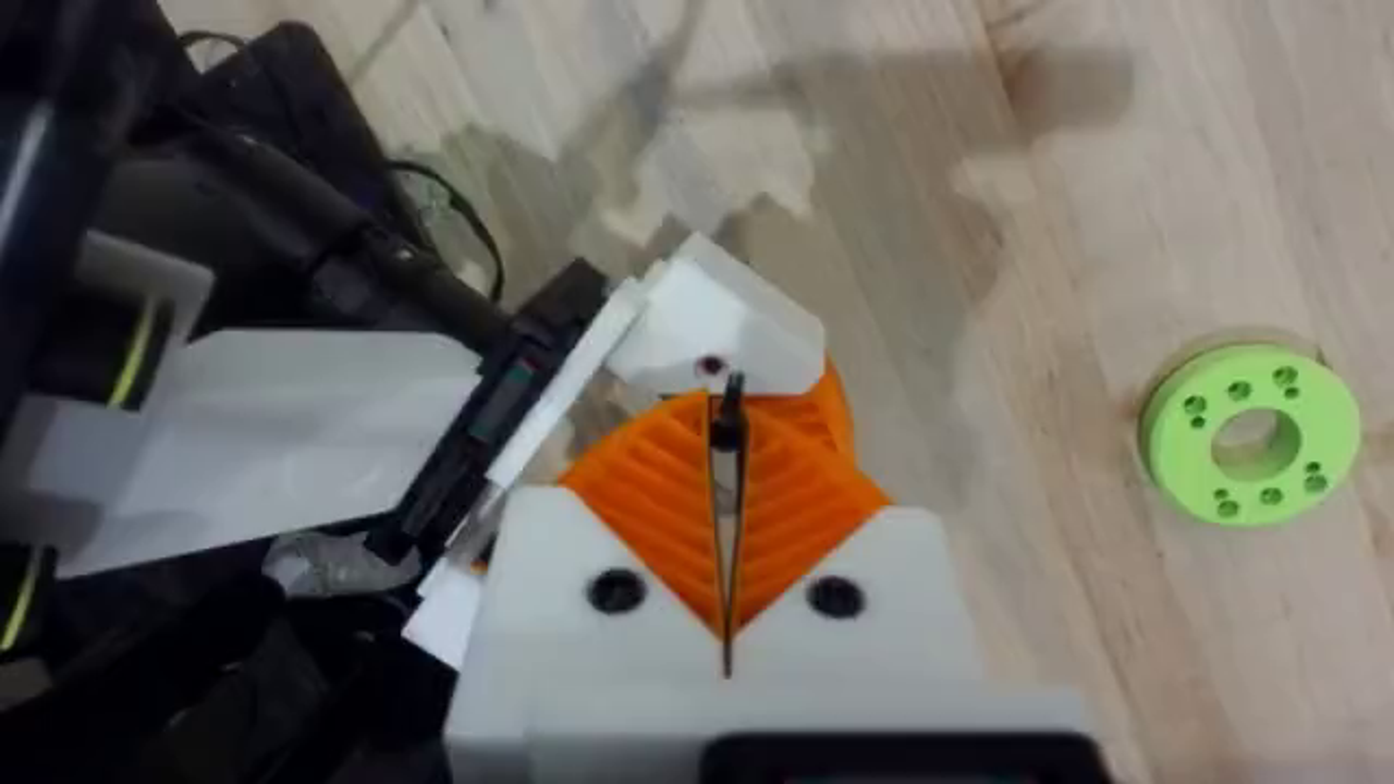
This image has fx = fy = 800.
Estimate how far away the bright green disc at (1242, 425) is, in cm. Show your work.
Real span ≈ 9.1 cm
Endpoints: (1183, 366), (1318, 501)
Span in the image = √((1318 − 1183)² + (501 − 366)²) = 191 px
Distance from the camera = focal length × real span ÷ span in the image = 800 × 9.1 ÷ 191 = 38.1 cm
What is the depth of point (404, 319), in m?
0.232
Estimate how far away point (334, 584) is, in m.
1.537
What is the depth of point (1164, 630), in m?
0.431
